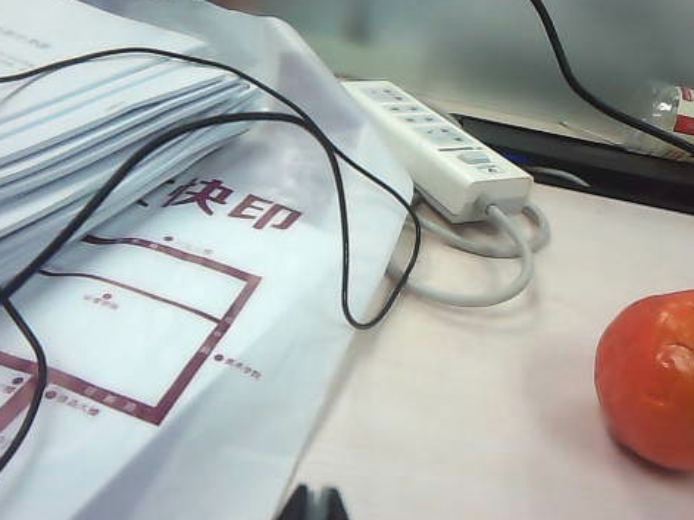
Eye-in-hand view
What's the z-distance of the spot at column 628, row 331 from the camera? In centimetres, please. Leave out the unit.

28.6

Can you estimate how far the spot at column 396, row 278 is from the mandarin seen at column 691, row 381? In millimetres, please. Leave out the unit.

171

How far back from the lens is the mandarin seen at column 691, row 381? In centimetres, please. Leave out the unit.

26.1

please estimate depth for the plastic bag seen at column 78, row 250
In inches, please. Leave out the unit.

12.7

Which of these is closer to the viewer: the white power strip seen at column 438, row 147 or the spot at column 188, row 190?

spot at column 188, row 190

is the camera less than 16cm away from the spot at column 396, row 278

nope

